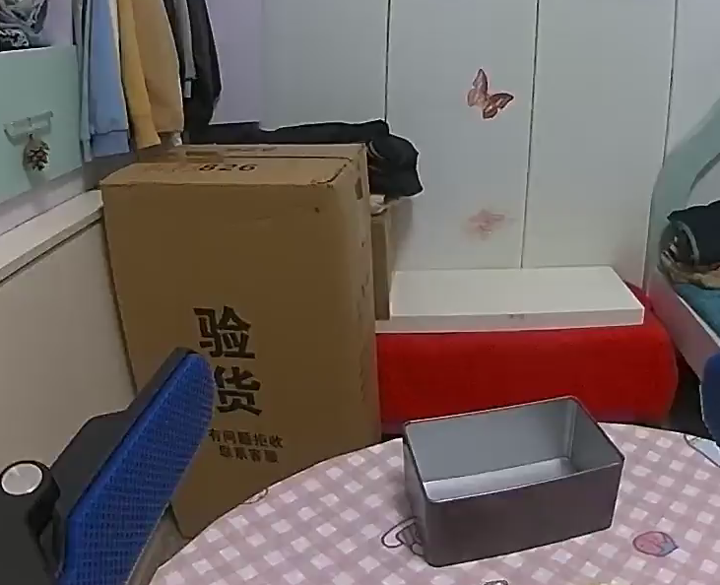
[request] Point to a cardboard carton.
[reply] (243,299)
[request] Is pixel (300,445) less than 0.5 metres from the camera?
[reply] No
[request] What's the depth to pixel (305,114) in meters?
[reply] 1.632 metres
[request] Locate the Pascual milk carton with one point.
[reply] Pascual milk carton not found
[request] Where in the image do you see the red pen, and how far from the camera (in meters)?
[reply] Not in frame
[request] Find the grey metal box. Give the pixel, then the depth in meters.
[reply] (510,491), 0.383 metres
